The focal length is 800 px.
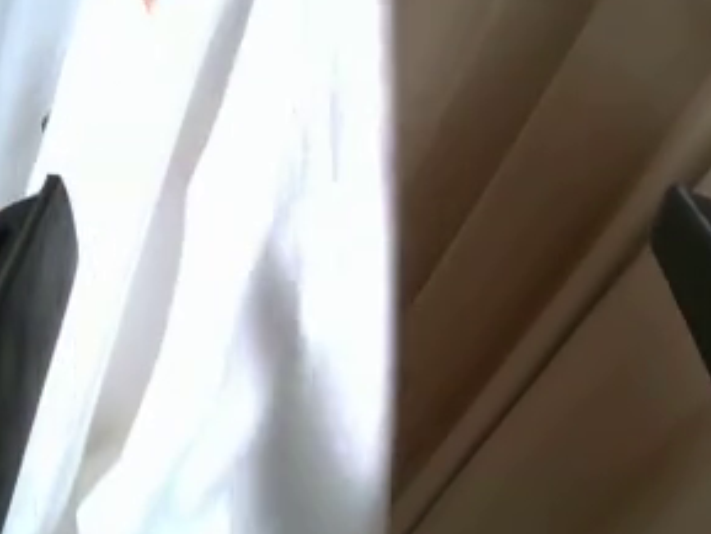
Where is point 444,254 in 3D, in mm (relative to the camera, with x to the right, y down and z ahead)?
(116, -17, 1060)

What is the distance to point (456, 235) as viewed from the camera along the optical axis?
1034 mm

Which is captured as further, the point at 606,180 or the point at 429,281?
the point at 429,281

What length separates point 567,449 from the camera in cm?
90.3

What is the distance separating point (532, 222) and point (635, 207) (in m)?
0.147

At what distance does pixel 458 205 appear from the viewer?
1.022 metres

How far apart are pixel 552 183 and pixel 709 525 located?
370 mm

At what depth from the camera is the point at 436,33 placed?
1.014 meters

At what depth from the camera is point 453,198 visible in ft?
3.376

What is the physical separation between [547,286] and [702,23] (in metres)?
0.320

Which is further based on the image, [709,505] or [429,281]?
[429,281]

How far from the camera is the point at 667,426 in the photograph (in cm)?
77.6

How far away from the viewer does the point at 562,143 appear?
0.855m

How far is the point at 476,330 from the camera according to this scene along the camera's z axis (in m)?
1.020

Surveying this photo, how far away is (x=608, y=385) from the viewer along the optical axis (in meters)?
0.837

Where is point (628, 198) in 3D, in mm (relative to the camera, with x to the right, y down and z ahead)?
(266, -68, 787)

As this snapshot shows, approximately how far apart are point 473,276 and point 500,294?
5.5 centimetres

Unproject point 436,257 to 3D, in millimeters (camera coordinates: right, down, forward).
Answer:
(108, -14, 1079)

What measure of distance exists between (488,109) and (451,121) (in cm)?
6.9

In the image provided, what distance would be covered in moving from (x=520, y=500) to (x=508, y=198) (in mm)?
370

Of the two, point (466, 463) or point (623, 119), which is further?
point (466, 463)
